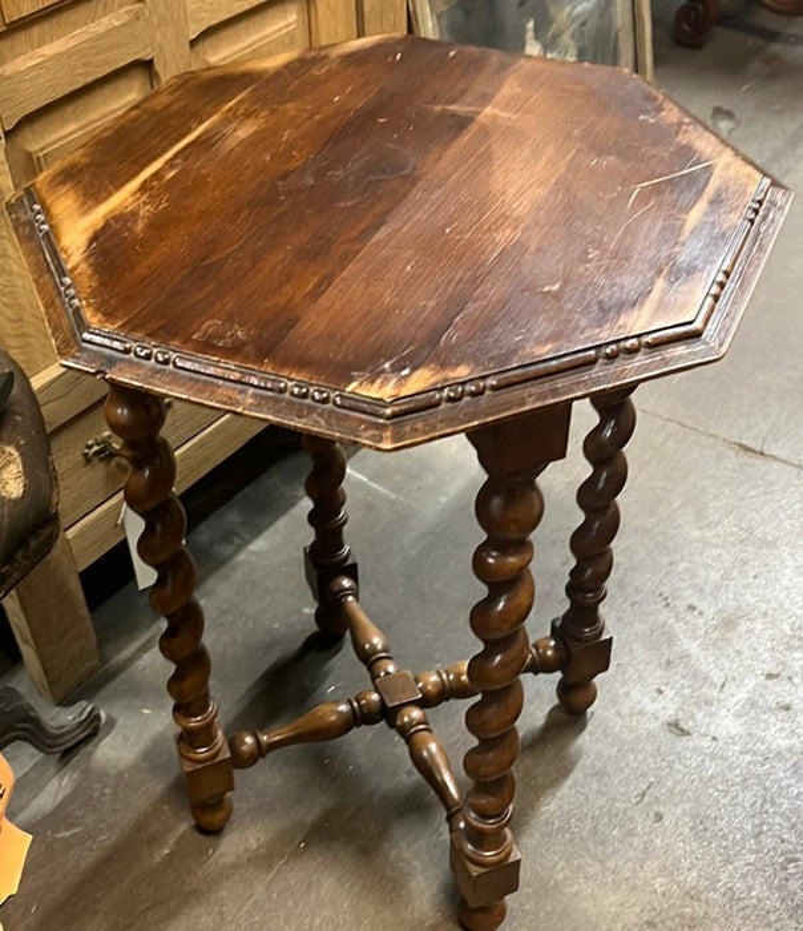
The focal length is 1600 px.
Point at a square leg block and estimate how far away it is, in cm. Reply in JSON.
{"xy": [484, 877], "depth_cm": 179.6}
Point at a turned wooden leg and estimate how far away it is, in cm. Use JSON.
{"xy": [174, 600], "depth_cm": 174.1}
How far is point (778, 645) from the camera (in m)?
2.210
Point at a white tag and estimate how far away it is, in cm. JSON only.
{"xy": [132, 539], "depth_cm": 195.7}
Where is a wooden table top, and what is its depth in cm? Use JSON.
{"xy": [398, 240], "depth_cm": 154.9}
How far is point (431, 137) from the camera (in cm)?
169.8
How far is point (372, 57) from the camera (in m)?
1.845
